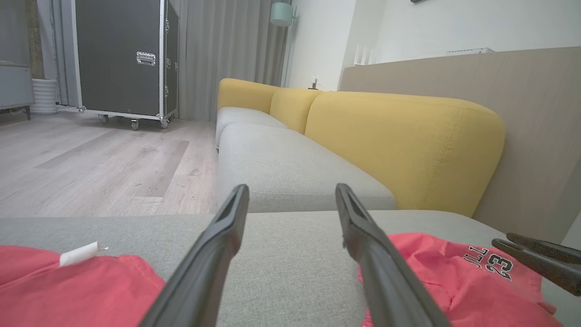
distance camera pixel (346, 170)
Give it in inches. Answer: Somewhere near 33.1 in.
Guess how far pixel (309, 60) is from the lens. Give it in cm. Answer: It's roughly 248.3 cm from the lens.
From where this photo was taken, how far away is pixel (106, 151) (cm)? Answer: Depth: 154.5 cm.
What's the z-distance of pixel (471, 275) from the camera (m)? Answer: Roughly 0.239 m.
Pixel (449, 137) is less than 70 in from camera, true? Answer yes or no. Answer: Yes.
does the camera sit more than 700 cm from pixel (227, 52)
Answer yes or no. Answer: No.
